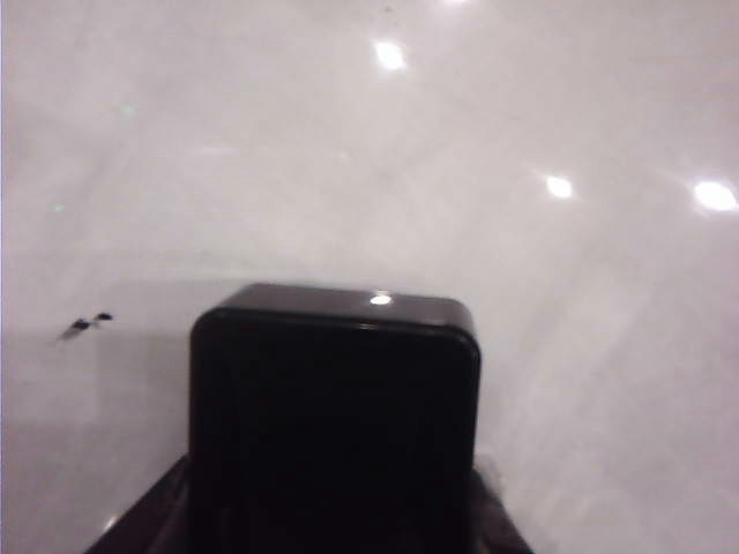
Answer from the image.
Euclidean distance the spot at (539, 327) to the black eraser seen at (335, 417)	2.1 inches.
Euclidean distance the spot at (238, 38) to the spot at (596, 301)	3.9 inches.
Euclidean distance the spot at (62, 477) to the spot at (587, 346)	4.9 inches.
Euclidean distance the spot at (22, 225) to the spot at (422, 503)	4.0 inches.
